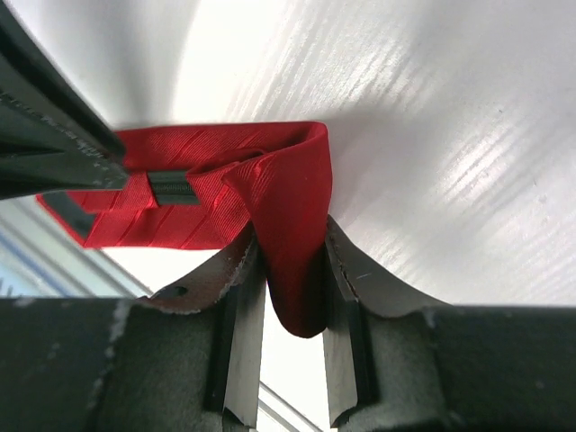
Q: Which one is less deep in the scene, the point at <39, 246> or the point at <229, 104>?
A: The point at <229, 104>.
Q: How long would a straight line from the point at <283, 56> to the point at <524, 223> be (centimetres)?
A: Approx. 13.0 centimetres.
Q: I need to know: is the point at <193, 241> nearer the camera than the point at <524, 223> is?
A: Nope.
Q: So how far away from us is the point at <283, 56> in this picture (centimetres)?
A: Approx. 16.2 centimetres.
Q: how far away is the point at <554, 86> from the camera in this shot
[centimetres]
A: Approx. 13.0 centimetres.
